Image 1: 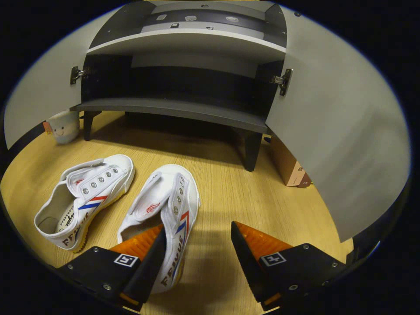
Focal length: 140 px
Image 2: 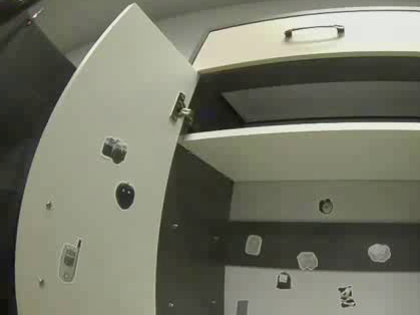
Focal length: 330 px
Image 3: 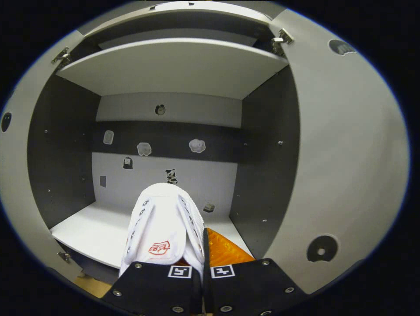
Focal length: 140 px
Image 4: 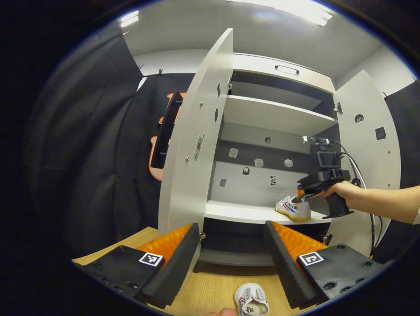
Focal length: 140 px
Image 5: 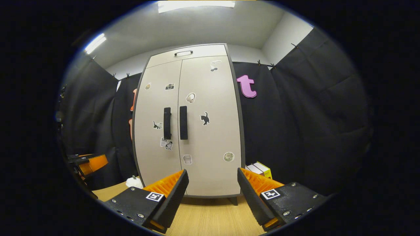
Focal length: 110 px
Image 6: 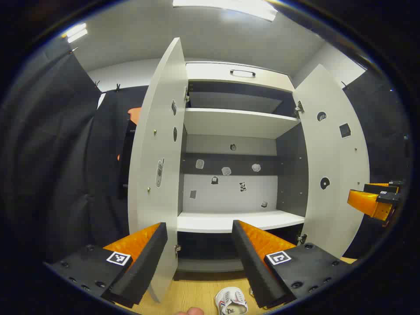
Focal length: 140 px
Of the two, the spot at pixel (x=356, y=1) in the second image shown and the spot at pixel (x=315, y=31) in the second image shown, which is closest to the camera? the spot at pixel (x=315, y=31) in the second image shown
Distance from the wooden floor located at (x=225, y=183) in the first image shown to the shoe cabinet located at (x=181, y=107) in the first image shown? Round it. approximately 20 cm
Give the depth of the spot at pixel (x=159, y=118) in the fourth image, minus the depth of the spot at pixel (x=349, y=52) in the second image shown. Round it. 44 cm
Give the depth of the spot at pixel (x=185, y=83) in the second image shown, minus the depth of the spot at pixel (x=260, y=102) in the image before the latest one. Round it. -27 cm
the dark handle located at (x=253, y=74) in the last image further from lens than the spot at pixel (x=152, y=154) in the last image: yes
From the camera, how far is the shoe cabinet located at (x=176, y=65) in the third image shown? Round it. approximately 23 cm
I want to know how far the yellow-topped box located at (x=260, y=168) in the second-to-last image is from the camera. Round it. approximately 47 cm
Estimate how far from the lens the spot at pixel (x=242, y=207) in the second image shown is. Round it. approximately 81 cm
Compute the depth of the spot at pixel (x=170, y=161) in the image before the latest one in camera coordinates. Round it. approximately 42 cm
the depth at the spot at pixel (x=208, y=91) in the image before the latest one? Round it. approximately 45 cm
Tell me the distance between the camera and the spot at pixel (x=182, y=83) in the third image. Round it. approximately 33 cm
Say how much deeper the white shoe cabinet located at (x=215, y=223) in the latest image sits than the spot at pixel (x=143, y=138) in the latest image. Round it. approximately 26 cm
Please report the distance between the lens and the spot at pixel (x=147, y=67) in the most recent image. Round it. approximately 122 cm
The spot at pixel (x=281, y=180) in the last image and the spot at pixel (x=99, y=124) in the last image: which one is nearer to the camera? the spot at pixel (x=281, y=180) in the last image
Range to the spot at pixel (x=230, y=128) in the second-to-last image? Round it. approximately 42 cm
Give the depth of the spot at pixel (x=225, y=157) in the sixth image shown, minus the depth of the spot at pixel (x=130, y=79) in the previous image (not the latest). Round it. -30 cm
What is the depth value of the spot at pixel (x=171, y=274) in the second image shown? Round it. approximately 59 cm
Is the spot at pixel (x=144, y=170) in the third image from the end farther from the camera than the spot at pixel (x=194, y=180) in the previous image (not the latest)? yes
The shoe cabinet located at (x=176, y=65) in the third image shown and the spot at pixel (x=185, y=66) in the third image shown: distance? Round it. approximately 2 cm
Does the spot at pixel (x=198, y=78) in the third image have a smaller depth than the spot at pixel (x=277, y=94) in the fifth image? yes
